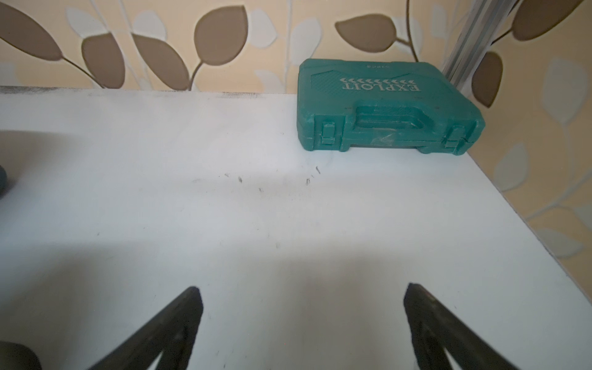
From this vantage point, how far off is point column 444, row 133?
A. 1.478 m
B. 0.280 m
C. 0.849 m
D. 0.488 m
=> B. 0.280 m
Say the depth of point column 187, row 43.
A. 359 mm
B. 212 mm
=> A. 359 mm
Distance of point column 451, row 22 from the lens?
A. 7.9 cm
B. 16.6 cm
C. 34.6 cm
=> C. 34.6 cm
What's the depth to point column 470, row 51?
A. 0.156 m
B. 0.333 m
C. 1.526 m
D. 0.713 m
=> B. 0.333 m
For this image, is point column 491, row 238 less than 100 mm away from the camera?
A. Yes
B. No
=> B. No
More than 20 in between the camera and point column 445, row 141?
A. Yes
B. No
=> B. No
